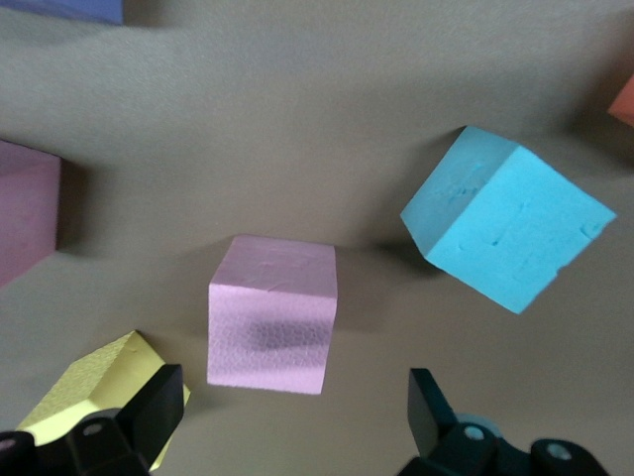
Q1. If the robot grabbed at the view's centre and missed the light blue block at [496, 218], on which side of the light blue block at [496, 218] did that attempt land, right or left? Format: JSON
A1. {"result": "left"}

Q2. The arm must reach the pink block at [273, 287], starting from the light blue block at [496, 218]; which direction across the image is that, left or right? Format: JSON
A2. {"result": "left"}

